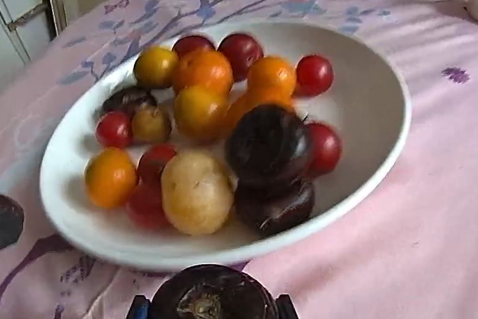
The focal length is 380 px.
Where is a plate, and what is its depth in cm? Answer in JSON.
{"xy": [368, 99], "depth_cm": 22.9}
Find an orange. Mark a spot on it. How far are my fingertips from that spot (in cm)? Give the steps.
Where the fingertips would meet: pixel (217, 314), depth ≈ 12.9 cm
Orange: pixel (111, 173), depth ≈ 21.9 cm
Forward = object depth - fingertip depth = 21.9 - 12.9 = 9.0 cm
Right of the fingertips ≈ -6.3 cm
Down from the fingertips ≈ -5.9 cm
Total distance = √(forward² + right² + down²) = √(9.0² + (-6.3)² + (-5.9)²) = 12.5 cm
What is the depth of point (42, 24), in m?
1.341
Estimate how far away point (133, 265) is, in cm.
17.1
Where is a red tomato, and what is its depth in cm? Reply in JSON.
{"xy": [314, 72], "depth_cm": 24.9}
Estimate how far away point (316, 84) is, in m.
0.252
